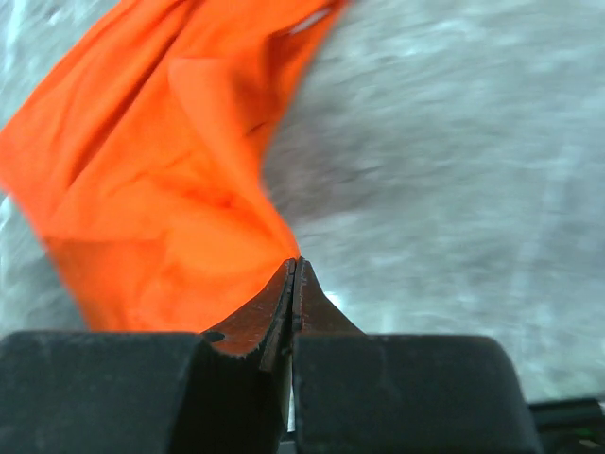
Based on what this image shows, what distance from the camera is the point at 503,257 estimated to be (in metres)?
0.277

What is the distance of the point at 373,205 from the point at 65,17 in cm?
33.3

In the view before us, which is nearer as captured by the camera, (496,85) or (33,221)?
(496,85)

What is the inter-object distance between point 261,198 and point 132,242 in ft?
0.423

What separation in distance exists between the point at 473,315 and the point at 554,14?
0.735 ft

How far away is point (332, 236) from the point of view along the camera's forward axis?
303 mm

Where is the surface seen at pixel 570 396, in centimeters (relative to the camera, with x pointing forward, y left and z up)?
(27.4, -19.5, -12.8)

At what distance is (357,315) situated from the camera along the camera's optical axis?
30.4 cm

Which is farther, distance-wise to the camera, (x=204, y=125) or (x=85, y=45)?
(x=85, y=45)

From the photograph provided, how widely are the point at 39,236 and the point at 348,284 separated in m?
0.300

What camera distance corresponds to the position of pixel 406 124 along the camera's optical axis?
0.934 feet

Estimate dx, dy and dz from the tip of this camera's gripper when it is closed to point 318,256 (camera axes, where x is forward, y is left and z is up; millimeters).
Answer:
(158, -12, -8)

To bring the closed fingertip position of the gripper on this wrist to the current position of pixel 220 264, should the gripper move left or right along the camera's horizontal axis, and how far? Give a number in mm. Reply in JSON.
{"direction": "left", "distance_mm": 70}

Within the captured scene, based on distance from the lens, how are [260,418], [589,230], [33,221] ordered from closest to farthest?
[260,418]
[589,230]
[33,221]

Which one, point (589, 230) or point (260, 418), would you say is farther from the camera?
point (589, 230)

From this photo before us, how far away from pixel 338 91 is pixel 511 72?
0.127 meters

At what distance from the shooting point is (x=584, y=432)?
0.269m

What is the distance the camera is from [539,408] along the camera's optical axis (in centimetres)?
27.9

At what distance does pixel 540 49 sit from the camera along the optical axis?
10.31 inches

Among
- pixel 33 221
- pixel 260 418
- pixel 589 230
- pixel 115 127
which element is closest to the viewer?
pixel 260 418

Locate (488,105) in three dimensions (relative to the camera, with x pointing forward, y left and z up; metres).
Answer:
(0.272, -0.131, 0.088)

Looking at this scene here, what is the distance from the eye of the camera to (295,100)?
30.2cm

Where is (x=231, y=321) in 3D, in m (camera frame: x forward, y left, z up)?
(0.088, 0.019, -0.023)

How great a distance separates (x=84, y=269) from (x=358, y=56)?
1.012 ft

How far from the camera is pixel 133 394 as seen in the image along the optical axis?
3.1 cm

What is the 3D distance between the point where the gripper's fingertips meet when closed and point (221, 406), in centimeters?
10.5

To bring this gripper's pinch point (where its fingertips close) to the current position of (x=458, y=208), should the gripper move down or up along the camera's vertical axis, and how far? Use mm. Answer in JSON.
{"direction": "up", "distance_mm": 31}
